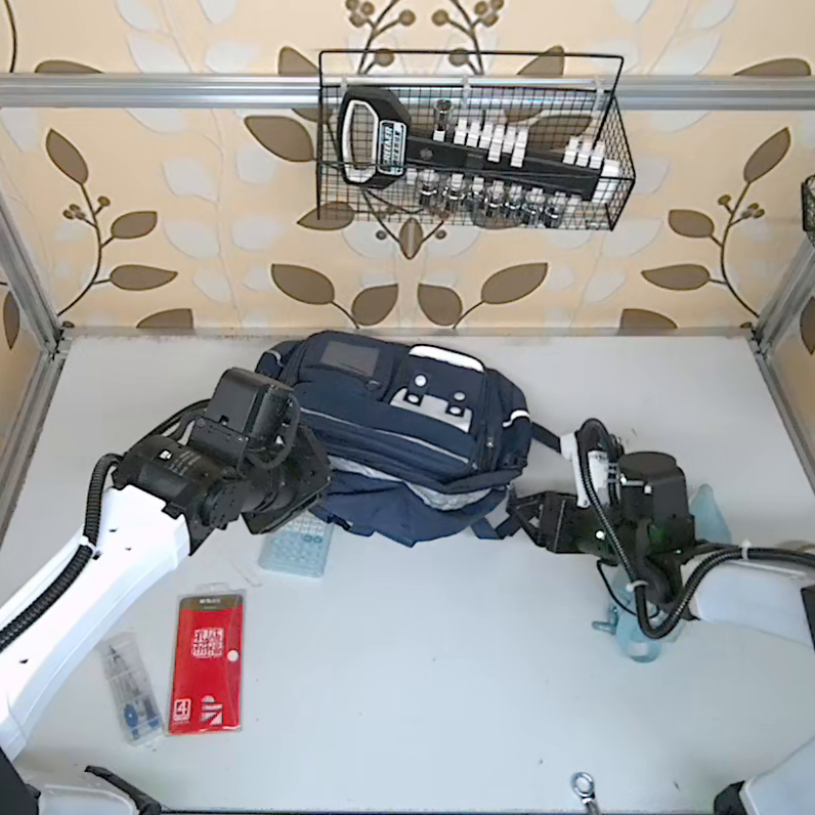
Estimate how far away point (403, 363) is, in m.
1.106
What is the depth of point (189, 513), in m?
0.533
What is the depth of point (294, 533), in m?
0.982
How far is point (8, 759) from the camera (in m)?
0.431
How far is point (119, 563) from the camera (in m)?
0.495
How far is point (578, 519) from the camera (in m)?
0.837
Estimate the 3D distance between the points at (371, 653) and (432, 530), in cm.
19.5
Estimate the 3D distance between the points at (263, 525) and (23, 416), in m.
0.650
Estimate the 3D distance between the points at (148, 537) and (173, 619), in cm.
44.6
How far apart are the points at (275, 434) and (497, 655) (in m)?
0.445
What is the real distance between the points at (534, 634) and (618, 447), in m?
0.250
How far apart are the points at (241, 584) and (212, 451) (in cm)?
40.1
